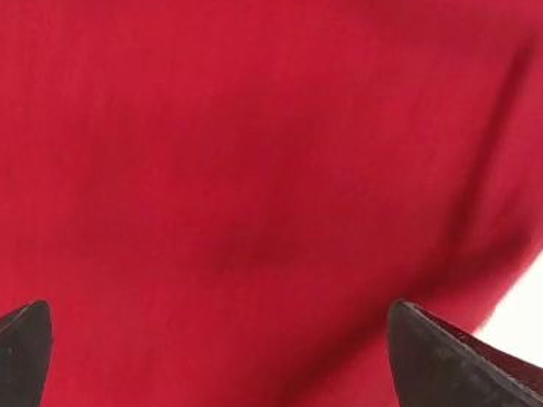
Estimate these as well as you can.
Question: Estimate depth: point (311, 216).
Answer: 22.2 cm

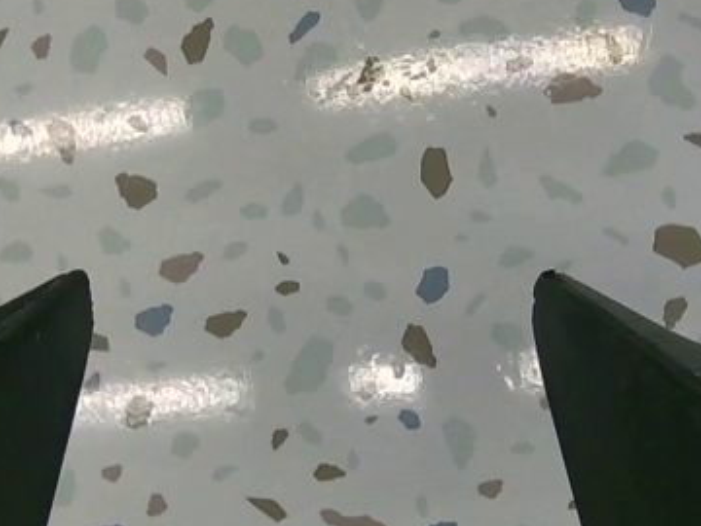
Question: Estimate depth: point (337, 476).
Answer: 33.0 cm

